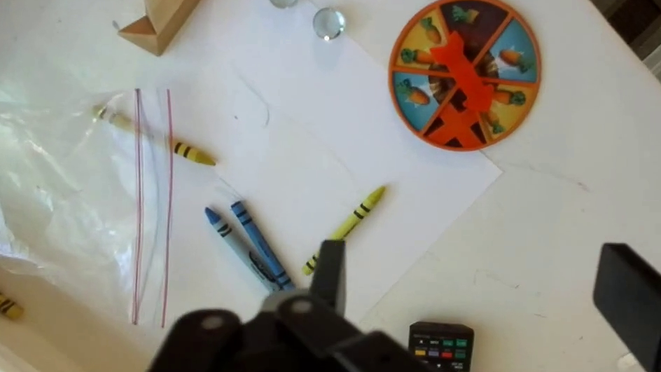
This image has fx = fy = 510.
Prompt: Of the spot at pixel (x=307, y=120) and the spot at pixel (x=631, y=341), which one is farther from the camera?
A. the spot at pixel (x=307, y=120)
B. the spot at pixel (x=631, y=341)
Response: A

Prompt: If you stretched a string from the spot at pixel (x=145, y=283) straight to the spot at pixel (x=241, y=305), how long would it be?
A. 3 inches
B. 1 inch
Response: A

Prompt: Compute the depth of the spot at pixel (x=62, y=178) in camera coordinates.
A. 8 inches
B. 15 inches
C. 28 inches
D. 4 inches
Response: B

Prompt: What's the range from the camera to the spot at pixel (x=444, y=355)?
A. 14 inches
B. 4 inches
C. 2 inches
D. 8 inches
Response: A

